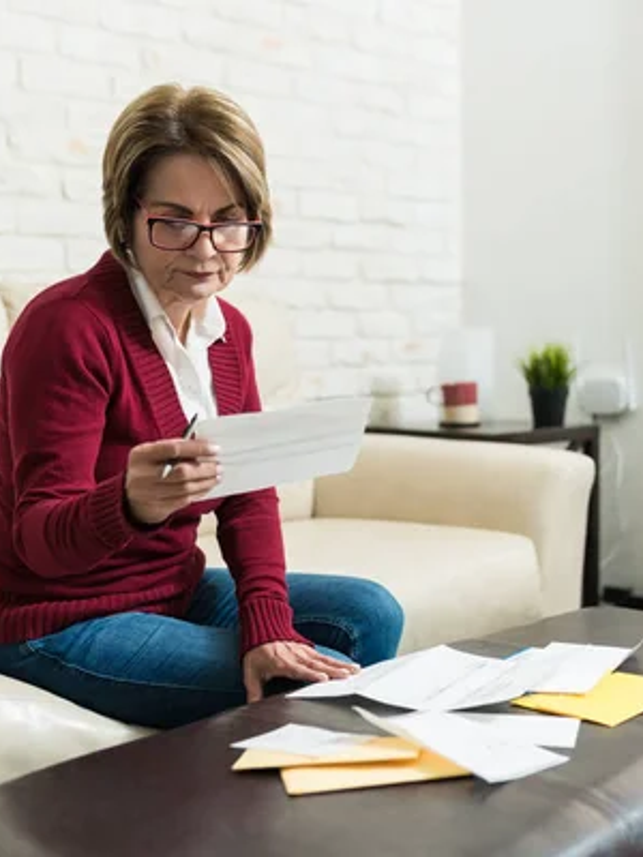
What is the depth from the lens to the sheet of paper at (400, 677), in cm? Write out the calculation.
Opposite edges: (296, 691), (530, 689)
Real span across the line of sight ≈ 23.9 cm
Span in the image = √((530 − 296)² + (691 − 689)²) = 234 px
Focal length ≈ 1300 px
Depth = focal length × real span / span in the image = 1300 × 23.9 / 234 = 132.8 cm
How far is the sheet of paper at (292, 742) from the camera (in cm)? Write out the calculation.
Opposite edges: (230, 745), (372, 736)
Real span across the line of sight ≈ 12.6 cm
Span in the image = √((372 − 230)² + (745 − 736)²) = 142 px
Depth = focal length × real span / span in the image = 1300 × 12.6 / 142 = 115.4 cm
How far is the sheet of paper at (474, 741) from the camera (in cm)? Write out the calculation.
Opposite edges: (356, 708), (534, 773)
Real span across the line of sight ≈ 16.4 cm
Span in the image = √((534 − 356)² + (773 − 708)²) = 189 px
Depth = focal length × real span / span in the image = 1300 × 16.4 / 189 = 112.8 cm
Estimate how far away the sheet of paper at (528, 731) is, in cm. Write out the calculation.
Opposite edges: (459, 714), (580, 726)
Real span across the line of sight ≈ 11.2 cm
Span in the image = √((580 − 459)² + (726 − 714)²) = 122 px
Depth = focal length × real span / span in the image = 1300 × 11.2 / 122 = 119.3 cm
